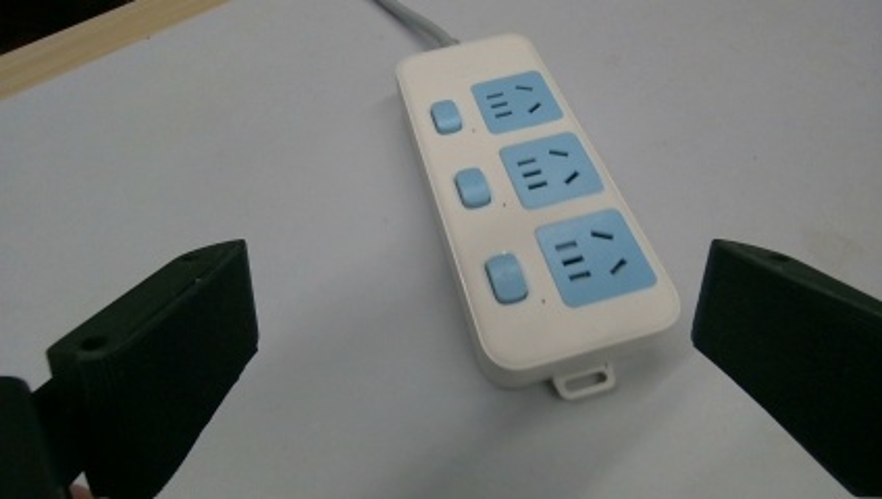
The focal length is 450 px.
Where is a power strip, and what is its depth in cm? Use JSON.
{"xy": [541, 208], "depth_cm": 17.5}
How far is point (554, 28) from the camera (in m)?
0.277
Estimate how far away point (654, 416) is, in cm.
16.1
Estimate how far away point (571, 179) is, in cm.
18.1
